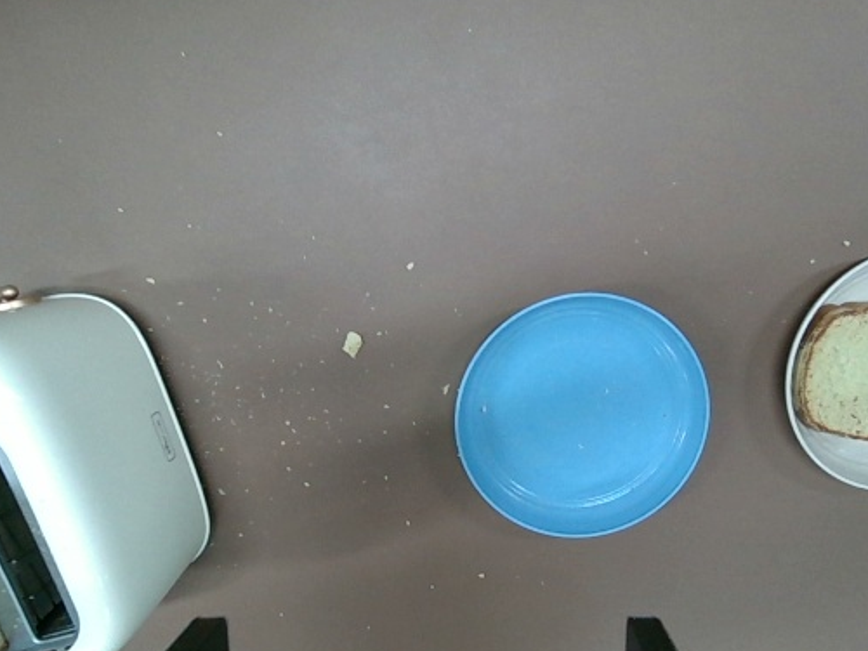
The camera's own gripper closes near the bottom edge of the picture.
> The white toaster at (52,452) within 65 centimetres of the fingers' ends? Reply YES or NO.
YES
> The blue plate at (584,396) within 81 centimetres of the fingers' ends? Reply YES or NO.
YES
